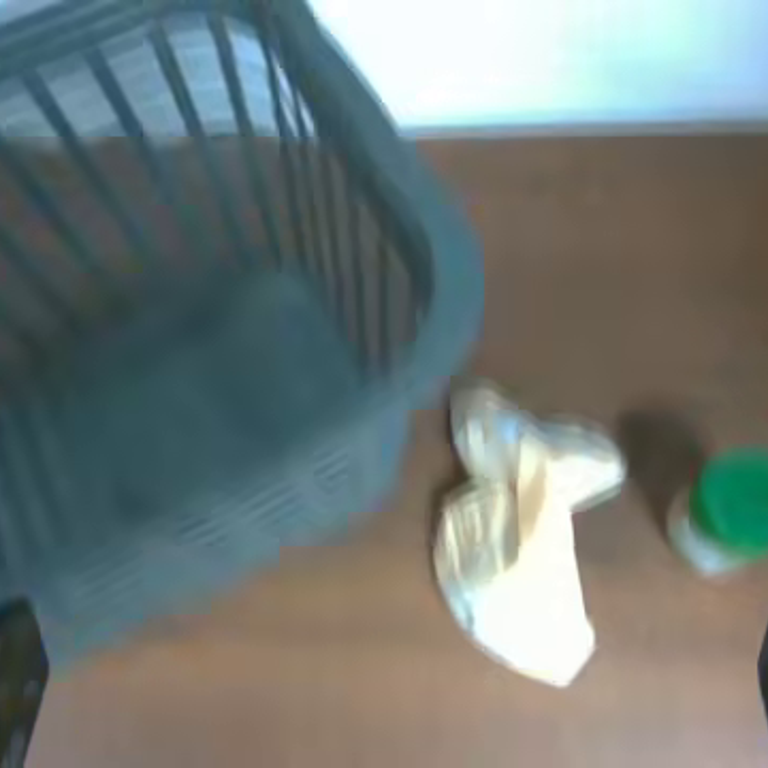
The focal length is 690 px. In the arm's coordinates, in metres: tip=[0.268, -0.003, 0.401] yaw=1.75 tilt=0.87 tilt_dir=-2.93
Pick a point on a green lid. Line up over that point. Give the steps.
Green lid: at (737, 508)
Going straight down, the gripper lands at: (429, 691)
Gap right in the picture ~ 0.193 m
Gap up in the picture ~ 0.104 m
Picture right, in the arm's axes = (cos(yaw), sin(yaw)) = (cos(1.75), sin(1.75)) = (-0.178, 0.984)
Picture up, in the arm's axes = (-sin(yaw), cos(yaw)) = (-0.984, -0.178)
Move = gap right * picture right + gap up * picture up = 0.193 * (-0.178, 0.984) + 0.104 * (-0.984, -0.178) = (-0.137, 0.171) m
New position = tip + move = (0.268, -0.003) + (-0.137, 0.171) = (0.131, 0.168) m
Length of the move = sqrt((-0.137)**2 + 0.171**2) = 0.219 m
Lined up to begin with (within 0.02 m)? 0.219 >= 0.02, so no
